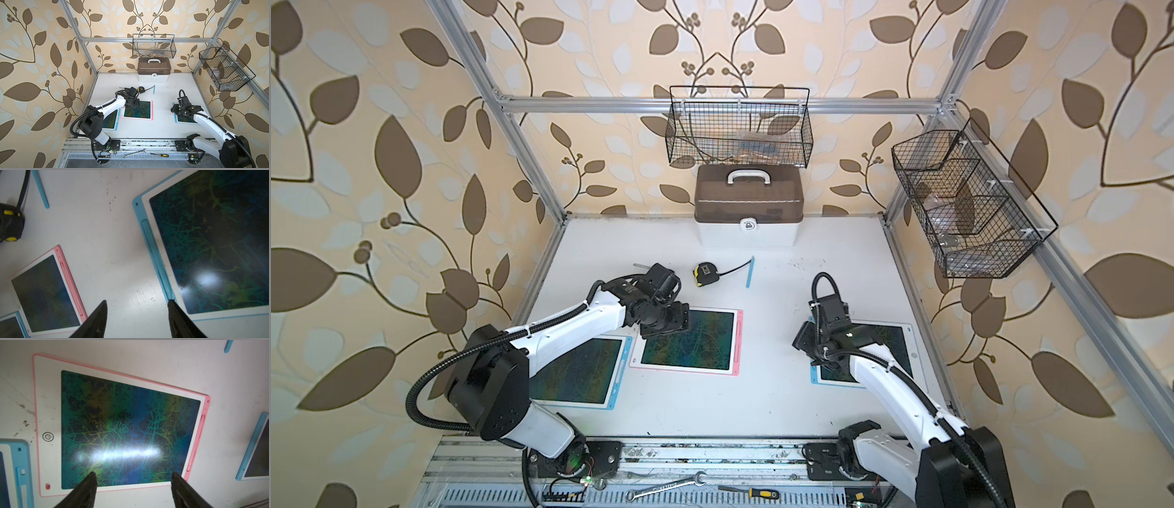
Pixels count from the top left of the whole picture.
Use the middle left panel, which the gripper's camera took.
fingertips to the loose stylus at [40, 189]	8.5 inches left; 4.5 inches up; 7.2 inches forward
